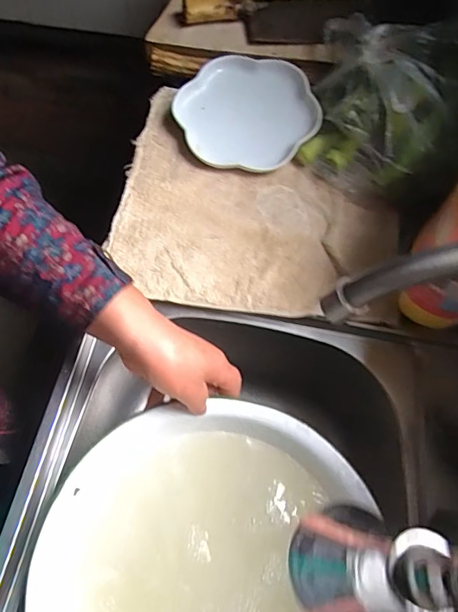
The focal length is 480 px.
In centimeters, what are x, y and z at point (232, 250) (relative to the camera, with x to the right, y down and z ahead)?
(0.2, -6.5, 55.2)

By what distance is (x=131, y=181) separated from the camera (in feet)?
1.92

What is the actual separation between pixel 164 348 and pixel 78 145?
1.45m

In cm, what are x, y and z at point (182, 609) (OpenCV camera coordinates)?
(-4.1, 25.8, 40.9)

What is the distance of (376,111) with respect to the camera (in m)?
0.58

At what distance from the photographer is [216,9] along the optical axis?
0.69 m

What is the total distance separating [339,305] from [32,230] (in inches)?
9.23

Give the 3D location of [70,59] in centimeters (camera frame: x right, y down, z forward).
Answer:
(-45.6, -71.0, 131.6)

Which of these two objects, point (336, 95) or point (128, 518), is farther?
point (336, 95)

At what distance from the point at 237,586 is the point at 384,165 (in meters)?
0.46

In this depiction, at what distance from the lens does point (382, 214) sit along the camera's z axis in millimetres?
594

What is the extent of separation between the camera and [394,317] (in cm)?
52.1

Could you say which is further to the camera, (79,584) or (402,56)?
(402,56)

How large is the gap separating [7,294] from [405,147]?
0.46 meters

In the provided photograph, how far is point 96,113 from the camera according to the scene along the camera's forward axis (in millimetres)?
1485

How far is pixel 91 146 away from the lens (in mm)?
1600

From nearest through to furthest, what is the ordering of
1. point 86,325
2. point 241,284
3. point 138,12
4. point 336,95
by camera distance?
1. point 86,325
2. point 241,284
3. point 336,95
4. point 138,12

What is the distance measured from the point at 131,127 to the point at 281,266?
1.12m

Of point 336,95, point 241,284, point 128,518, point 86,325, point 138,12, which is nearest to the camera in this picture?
point 86,325

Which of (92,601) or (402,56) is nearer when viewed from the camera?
(92,601)

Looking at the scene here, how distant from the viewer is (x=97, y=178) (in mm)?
1698

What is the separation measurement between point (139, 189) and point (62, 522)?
0.38 m

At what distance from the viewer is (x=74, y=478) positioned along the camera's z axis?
0.41m
